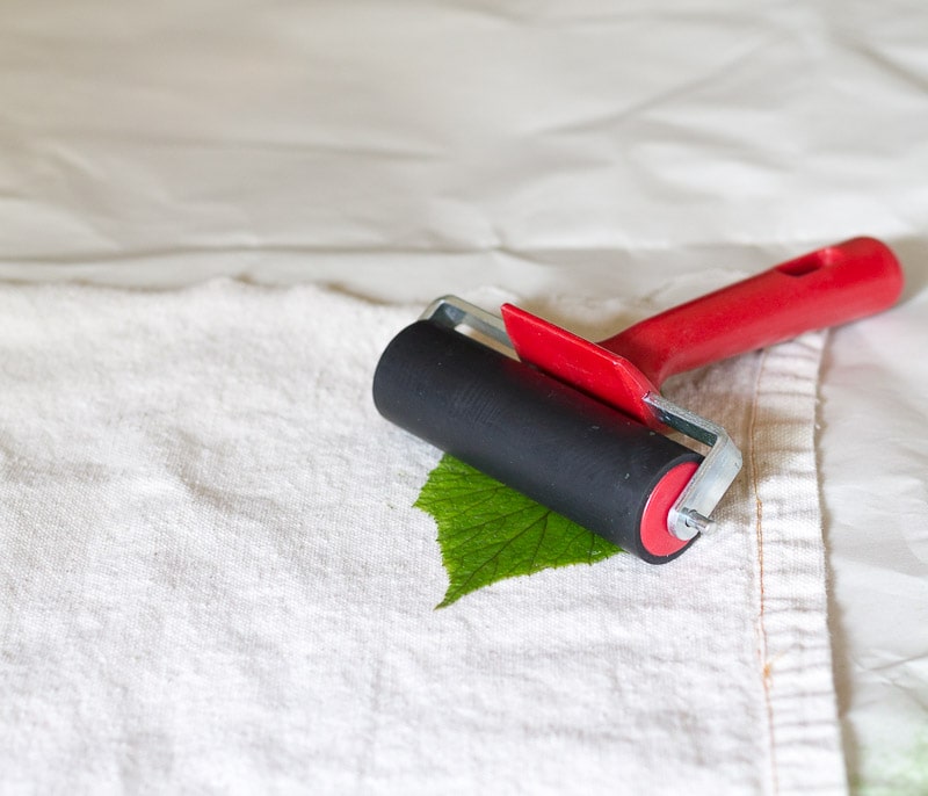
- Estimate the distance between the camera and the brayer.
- Approx. 48.8cm
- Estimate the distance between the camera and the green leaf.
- Approx. 49.1cm
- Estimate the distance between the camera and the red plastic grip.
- Approx. 53.0cm
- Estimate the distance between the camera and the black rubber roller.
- Approx. 47.8cm
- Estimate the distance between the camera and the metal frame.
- Approx. 48.0cm
